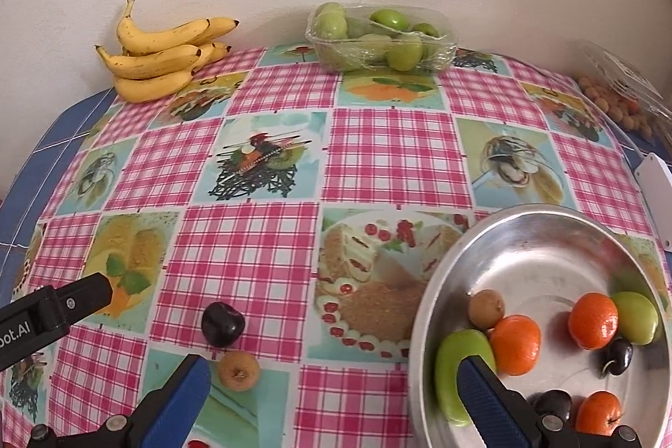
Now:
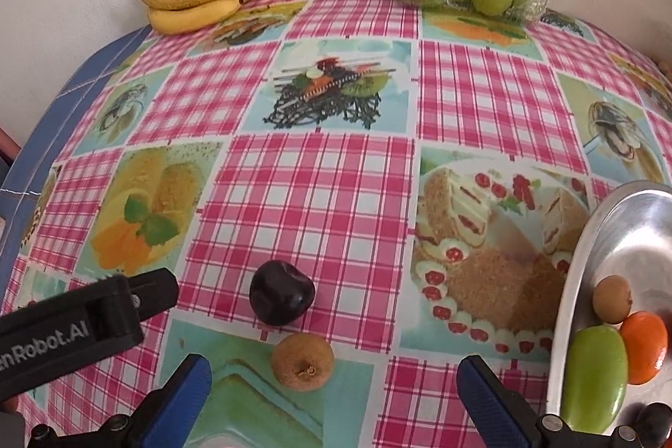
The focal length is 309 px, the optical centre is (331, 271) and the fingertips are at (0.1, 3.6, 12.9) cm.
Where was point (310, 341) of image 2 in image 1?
[241, 355]
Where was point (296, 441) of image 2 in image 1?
[239, 429]
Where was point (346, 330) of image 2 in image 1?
[269, 349]
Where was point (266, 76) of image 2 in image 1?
[211, 152]
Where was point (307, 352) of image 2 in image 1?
[238, 362]
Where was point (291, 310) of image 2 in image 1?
[229, 336]
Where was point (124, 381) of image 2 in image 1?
[114, 398]
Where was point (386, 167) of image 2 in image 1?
[296, 228]
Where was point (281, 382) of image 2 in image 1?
[225, 385]
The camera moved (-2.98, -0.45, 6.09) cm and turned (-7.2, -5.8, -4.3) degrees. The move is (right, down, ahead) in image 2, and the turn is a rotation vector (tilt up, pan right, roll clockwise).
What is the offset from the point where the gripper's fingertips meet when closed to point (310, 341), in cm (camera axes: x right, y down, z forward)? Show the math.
Same point in image 1: (241, 355)
Lens distortion: too large to triangulate
Depth ≈ 12.2 cm
Right of the camera = (x - centre x) · depth / focal length = (310 - 331) · 12.2 / 309 = -0.8 cm
Down from the camera = (y - centre y) · depth / focal length = (341 - 271) · 12.2 / 309 = 2.8 cm
Offset = (right, down, depth) - fingertips = (-0.8, 2.8, 12.2) - (0.1, 3.6, 12.9) = (-0.9, -0.8, -0.7) cm
If I closed now, would that point be between the fingertips? yes
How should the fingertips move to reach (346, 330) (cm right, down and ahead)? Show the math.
Same point in image 1: (269, 349)
Lens distortion: small
Corrected for the turn = (269, 349) rotated by (7.2, 5.8, 4.3) degrees = (298, 304)
Disparity in x = 298 - 346 = -48 px
Pixels from centre = 298 - 331 = -33 px
Depth = (focal length · move right - pixels from centre · move ahead) / disparity = (309 · (-2.98) - (-33) · 6.09) / (-48) = (-920.82 - (-200.97)) / (-48) = -719.85 / (-48) = 15.0 cm
Right of the camera = (x - centre x) · depth / focal length = (346 - 331) · 15.0 / 309 = 0.7 cm
Down from the camera = (y - centre y) · depth / focal length = (330 - 271) · 15.0 / 309 = 2.9 cm
Offset = (right, down, depth) - fingertips = (0.7, 2.9, 15.0) - (0.1, 3.6, 12.9) = (0.6, -0.7, 2.1) cm
If I closed now, would that point be between the fingertips? no
